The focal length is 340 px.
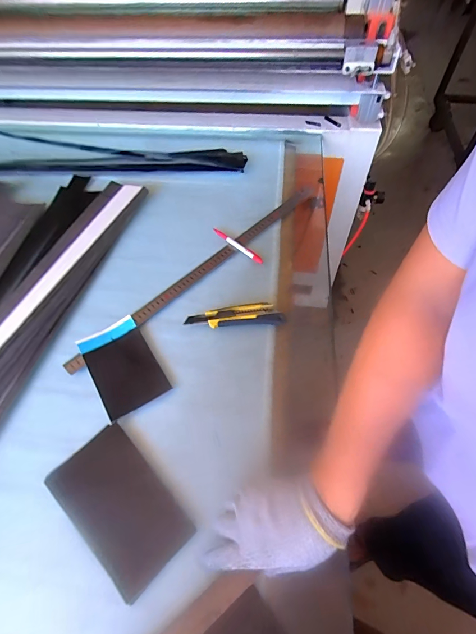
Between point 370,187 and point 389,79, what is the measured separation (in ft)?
1.119

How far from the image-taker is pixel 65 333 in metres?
0.572

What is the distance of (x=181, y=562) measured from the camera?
1.255ft

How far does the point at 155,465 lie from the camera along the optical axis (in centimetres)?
44.0

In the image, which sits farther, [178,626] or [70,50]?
[70,50]

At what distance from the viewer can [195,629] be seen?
1.137 ft

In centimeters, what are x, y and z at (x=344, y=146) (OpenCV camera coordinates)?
(31.0, -49.8, 98.4)

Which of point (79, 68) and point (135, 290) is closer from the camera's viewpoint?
point (135, 290)

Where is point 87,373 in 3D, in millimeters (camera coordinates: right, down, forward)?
(-235, 88, 529)

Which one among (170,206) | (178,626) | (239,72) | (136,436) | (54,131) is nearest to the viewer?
(178,626)

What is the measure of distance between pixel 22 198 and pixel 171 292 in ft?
1.749

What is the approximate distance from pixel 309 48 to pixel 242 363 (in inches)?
31.89

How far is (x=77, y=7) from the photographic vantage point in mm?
1369

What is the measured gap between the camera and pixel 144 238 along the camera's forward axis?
0.706m

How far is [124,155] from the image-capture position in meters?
0.892

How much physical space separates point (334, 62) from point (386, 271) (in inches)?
41.40

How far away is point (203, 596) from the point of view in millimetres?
362

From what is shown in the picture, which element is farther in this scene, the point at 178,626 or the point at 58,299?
the point at 58,299

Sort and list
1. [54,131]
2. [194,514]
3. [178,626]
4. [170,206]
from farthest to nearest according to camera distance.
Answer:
[54,131] > [170,206] > [194,514] > [178,626]

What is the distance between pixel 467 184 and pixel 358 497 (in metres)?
0.275

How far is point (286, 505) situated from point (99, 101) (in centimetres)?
116.7

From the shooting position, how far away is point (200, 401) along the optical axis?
1.642 feet

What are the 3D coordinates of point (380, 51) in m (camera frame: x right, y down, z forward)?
(0.342, -0.636, 0.808)
